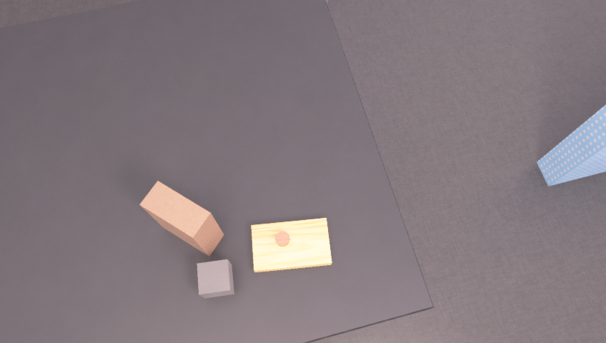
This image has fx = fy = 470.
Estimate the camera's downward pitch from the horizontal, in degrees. 68
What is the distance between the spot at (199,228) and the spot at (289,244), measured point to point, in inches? 6.9
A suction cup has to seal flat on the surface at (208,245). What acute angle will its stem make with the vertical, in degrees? 90
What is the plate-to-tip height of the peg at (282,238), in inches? 0.4
